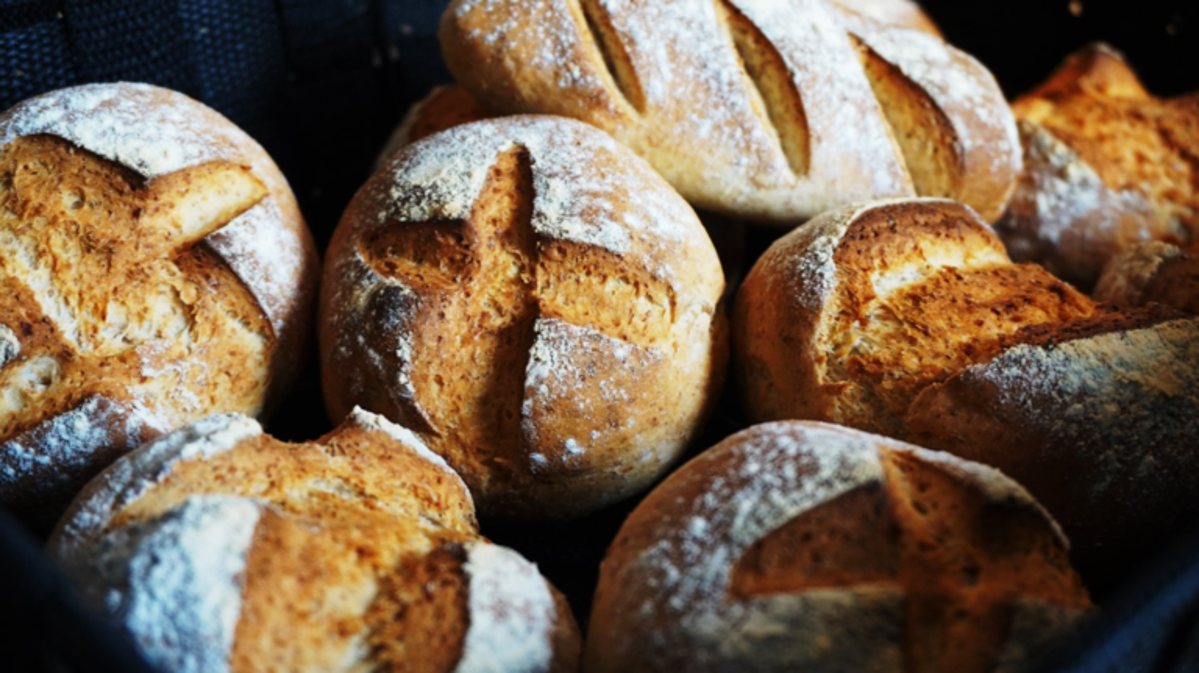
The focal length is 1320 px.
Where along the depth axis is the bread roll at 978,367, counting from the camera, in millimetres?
317 millimetres

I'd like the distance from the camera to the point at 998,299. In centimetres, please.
34.4 centimetres

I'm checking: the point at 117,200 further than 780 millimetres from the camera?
no

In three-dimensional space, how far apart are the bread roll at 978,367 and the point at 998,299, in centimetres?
3.5 centimetres

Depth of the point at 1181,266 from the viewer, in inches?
14.6 inches

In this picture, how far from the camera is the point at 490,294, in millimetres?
335 millimetres

